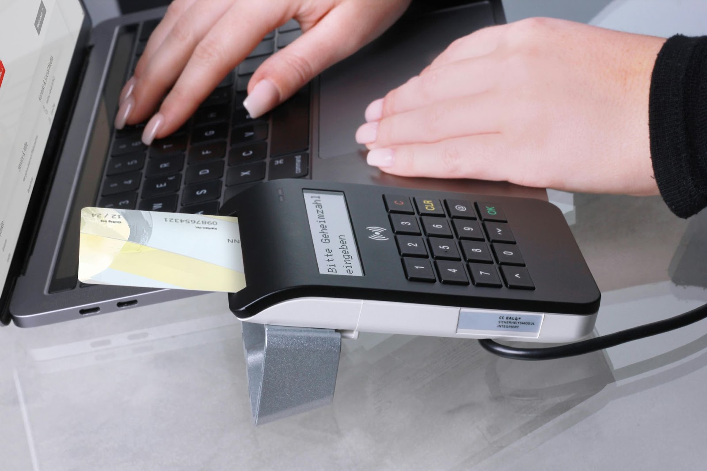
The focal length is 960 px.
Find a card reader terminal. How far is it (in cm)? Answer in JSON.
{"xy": [410, 262], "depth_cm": 32.0}
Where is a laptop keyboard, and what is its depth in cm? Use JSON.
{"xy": [211, 146], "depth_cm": 42.4}
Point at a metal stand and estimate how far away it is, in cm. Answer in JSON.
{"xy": [289, 369], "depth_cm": 31.8}
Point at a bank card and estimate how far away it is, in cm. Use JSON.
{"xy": [161, 250], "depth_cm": 31.9}
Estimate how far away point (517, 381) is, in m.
0.352
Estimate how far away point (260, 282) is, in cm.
30.8
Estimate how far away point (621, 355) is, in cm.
35.8
